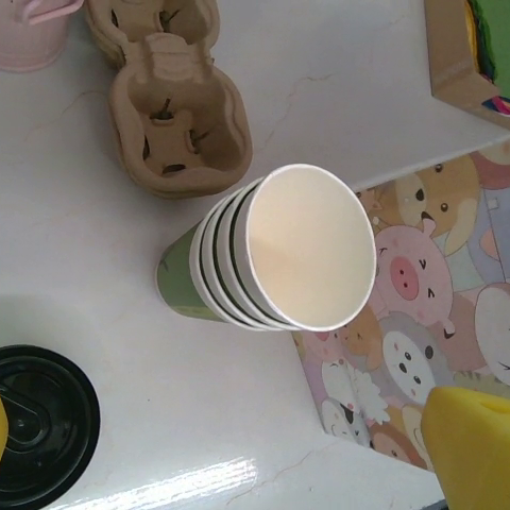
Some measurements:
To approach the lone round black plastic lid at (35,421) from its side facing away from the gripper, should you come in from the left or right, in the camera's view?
Left

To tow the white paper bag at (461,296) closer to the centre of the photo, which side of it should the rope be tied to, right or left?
Left

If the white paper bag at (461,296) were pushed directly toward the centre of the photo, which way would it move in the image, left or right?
Left

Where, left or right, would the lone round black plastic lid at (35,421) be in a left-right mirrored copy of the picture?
Right

